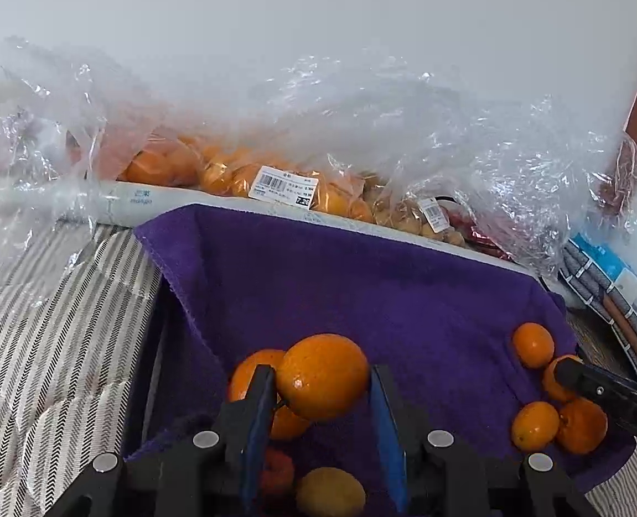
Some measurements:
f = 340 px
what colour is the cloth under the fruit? the cloth is purple.
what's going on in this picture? a black gripper is at an orange fruit over a cloth with more fruit on it, with clear plastic bags of produce behind.
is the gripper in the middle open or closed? partly open, around an orange fruit
The yellow fruit near (330, 494) is how far from the camera? Measure in centimeters. Roughly is fine. about 10 cm
